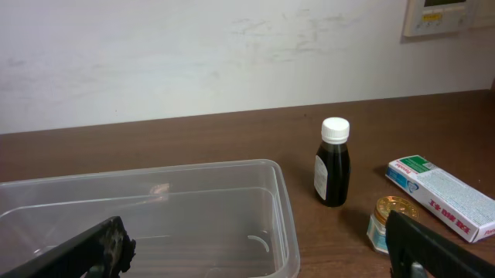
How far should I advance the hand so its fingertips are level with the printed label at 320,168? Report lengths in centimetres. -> 20.1 cm
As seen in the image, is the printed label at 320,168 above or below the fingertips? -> Above
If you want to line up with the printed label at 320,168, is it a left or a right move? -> Right
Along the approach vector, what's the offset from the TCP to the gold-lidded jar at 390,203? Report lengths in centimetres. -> 13.5 cm
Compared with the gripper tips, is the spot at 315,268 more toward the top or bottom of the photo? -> Bottom
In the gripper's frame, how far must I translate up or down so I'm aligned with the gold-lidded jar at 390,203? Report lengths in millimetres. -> 97 mm down
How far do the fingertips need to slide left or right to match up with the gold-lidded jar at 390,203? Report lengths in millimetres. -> 149 mm right
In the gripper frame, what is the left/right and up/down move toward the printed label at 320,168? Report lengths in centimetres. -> 9.4 cm right; 9.6 cm down
